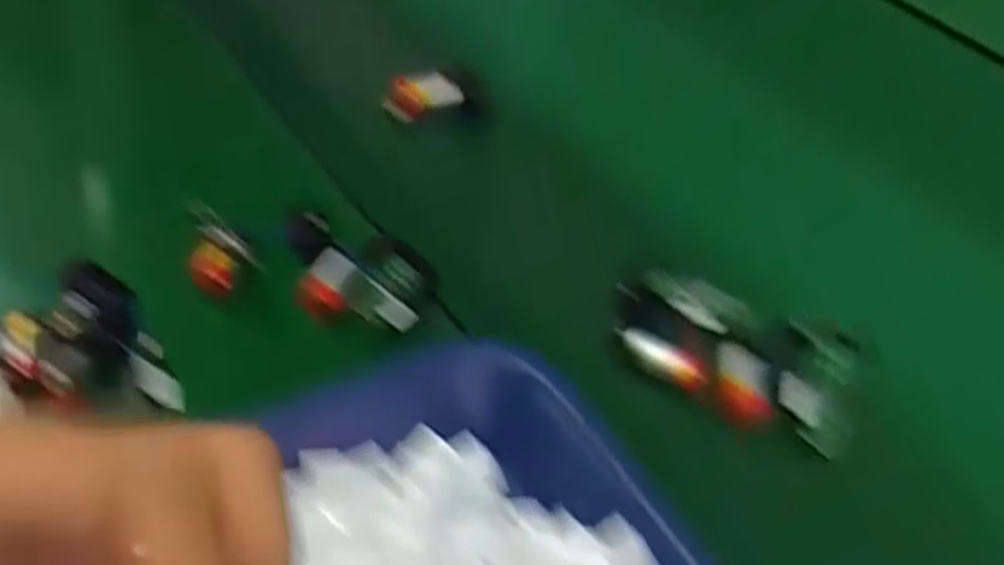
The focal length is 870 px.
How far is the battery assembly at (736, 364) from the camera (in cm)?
36.7
